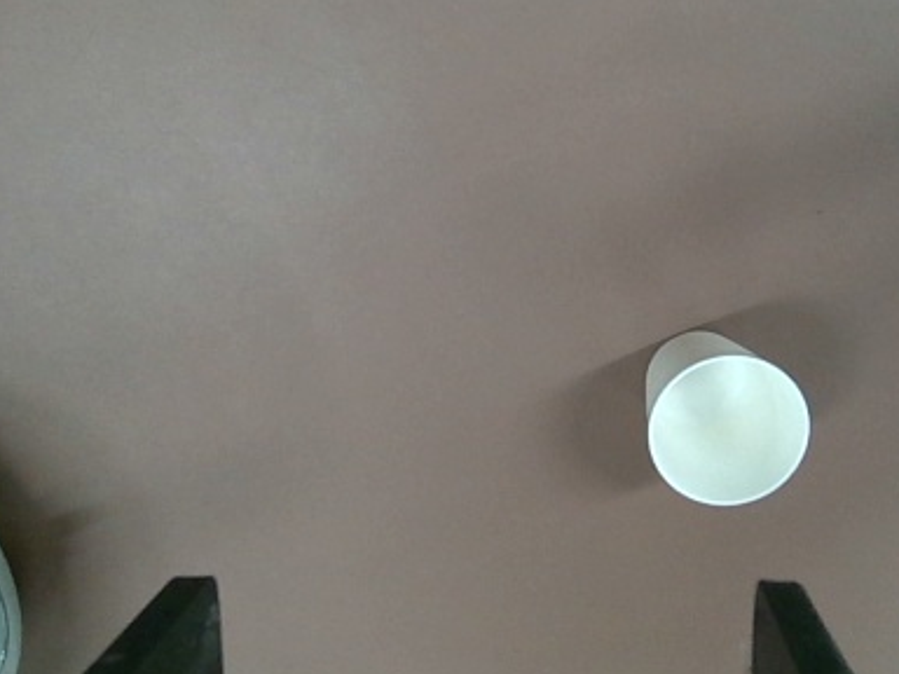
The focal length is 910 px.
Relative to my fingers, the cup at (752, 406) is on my right.
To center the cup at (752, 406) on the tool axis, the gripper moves 11.9 centimetres right and 2.8 centimetres down.
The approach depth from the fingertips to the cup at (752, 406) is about 31.0 centimetres.
